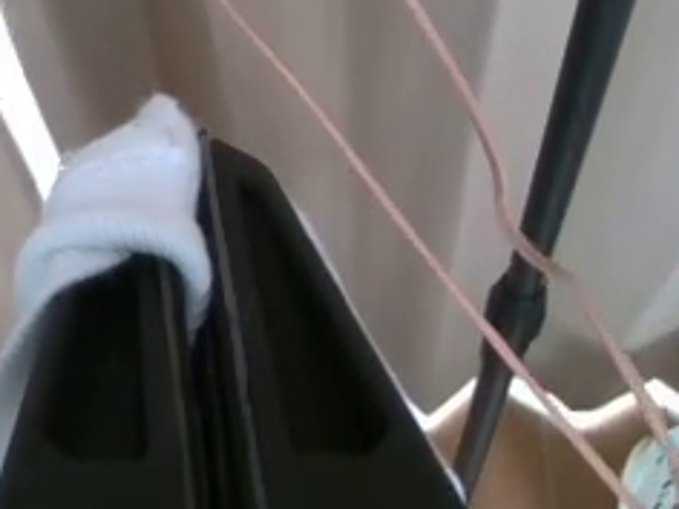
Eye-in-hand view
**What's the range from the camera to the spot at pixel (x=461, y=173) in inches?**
approximately 36.1 inches

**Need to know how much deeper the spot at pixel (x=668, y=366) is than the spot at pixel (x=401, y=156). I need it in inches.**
approximately 16.9 inches

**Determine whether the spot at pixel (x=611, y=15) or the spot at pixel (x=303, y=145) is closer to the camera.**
the spot at pixel (x=611, y=15)

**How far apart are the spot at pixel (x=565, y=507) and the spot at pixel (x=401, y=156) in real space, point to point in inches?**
approximately 27.5 inches

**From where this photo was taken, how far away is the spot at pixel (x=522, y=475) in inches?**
approximately 56.9 inches

